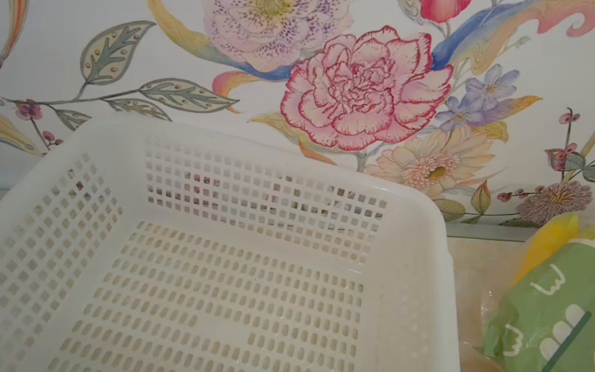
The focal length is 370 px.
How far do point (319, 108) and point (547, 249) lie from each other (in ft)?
0.804

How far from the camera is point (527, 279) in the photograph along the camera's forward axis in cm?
31.7

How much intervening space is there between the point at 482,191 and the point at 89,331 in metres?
0.447

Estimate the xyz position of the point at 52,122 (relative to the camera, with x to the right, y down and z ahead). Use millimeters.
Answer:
(-246, -60, 377)

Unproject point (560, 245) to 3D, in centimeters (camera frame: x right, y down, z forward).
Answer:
(23.9, 5.0, 33.1)

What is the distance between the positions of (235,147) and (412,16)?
0.190 meters

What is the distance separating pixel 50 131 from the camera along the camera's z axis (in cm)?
38.4

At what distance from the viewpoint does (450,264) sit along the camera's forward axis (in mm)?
297

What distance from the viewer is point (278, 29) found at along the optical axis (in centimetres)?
30.8

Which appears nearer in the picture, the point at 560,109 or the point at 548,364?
the point at 548,364

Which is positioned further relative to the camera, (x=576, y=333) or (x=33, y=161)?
(x=33, y=161)

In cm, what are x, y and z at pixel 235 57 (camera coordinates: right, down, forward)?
(-5.4, -10.5, 32.6)

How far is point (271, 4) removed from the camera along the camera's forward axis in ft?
0.965

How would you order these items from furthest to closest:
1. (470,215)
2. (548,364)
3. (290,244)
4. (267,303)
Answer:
1. (470,215)
2. (290,244)
3. (267,303)
4. (548,364)

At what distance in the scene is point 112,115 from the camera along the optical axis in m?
0.362

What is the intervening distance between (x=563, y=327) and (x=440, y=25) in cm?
24.8

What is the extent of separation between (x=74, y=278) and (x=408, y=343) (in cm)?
30.3

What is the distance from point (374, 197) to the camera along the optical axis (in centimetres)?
35.5

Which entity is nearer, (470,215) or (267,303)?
(267,303)

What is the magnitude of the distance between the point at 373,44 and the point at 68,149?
0.915ft

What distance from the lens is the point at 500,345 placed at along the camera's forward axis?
0.311m

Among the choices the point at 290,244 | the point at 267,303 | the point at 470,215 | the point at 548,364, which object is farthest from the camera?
the point at 470,215

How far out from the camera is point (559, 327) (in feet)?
0.952
